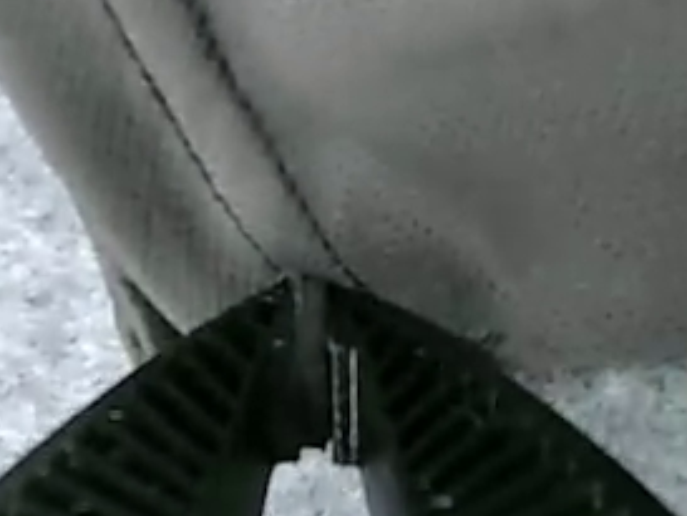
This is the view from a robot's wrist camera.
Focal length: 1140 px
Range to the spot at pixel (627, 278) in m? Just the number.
0.115

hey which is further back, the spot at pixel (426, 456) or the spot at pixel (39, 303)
spot at pixel (39, 303)

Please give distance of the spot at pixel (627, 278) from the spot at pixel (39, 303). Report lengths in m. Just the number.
0.065

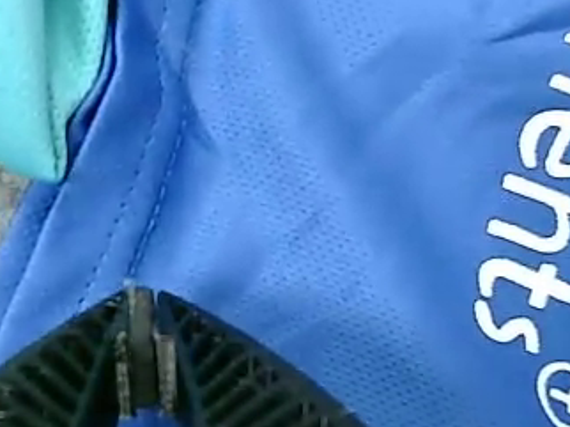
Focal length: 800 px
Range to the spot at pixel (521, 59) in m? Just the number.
0.144

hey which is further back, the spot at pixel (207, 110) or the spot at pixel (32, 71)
spot at pixel (207, 110)

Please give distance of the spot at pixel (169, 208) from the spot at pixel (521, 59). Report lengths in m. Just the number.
0.066

